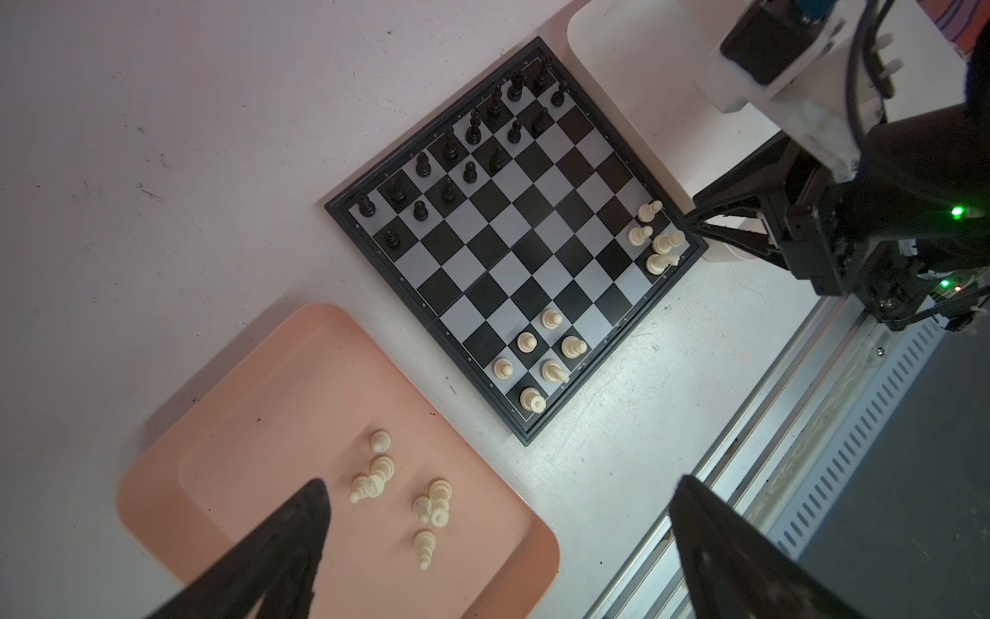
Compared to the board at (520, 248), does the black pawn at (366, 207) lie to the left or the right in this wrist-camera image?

left

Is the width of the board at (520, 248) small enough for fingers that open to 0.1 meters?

no

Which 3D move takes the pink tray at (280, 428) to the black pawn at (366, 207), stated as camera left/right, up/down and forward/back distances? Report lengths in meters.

right by 0.067 meters, up by 0.167 meters and forward by 0.005 meters

